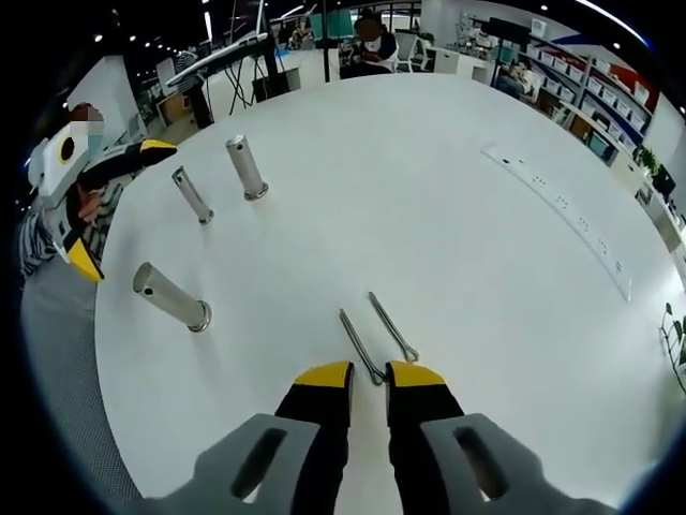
<question>Would you say the spot at [371, 440] lies more than 5 centimeters from where the camera is? Write 1 for yes and 0 for no.</question>
<answer>1</answer>
<question>please estimate depth for the spot at [373, 449]
Report lengths in cm.</question>
<answer>Seen from the camera, the spot at [373, 449] lies at a depth of 9.7 centimeters.</answer>
<question>How far does the camera sit from the spot at [470, 191] (cm)?</question>
<answer>The spot at [470, 191] appears at a camera distance of 20.4 centimeters.</answer>
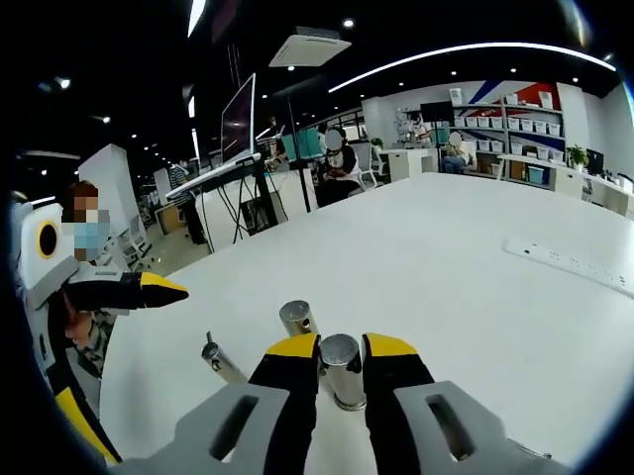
<question>Would you say the spot at [175, 264] lies more than 95 centimeters from where the camera is? Write 1 for yes and 0 for no.</question>
<answer>1</answer>
<question>please estimate depth for the spot at [176, 314]
Report lengths in cm.</question>
<answer>Seen from the camera, the spot at [176, 314] lies at a depth of 22.4 centimeters.</answer>
<question>How far does the camera sit from the spot at [362, 76] (cm)?</question>
<answer>The spot at [362, 76] appears at a camera distance of 354.6 centimeters.</answer>
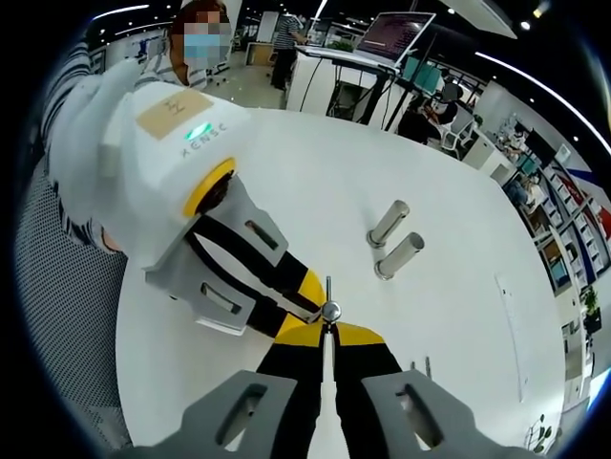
<question>Would you say the spot at [158, 299] lies more than 7 centimeters from where the camera is? Write 1 for yes and 0 for no.</question>
<answer>1</answer>
<question>please estimate depth for the spot at [366, 239]
Report lengths in cm.</question>
<answer>Seen from the camera, the spot at [366, 239] lies at a depth of 24.2 centimeters.</answer>
<question>How far does the camera sit from the spot at [366, 287] (cm)?</question>
<answer>The spot at [366, 287] appears at a camera distance of 20.4 centimeters.</answer>
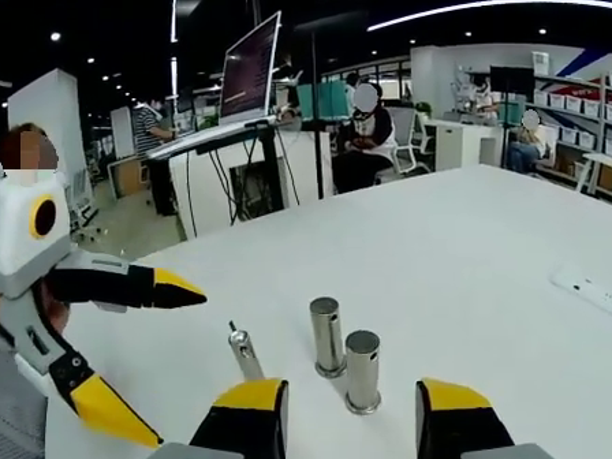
<question>Would you say the spot at [156, 261] lies more than 19 centimeters from where the camera is? Write 1 for yes and 0 for no.</question>
<answer>1</answer>
<question>please estimate depth for the spot at [103, 238]
Report lengths in cm.</question>
<answer>Seen from the camera, the spot at [103, 238] lies at a depth of 278.0 centimeters.</answer>
<question>How far does the camera sit from the spot at [90, 227] (cm)?</question>
<answer>The spot at [90, 227] appears at a camera distance of 326.7 centimeters.</answer>
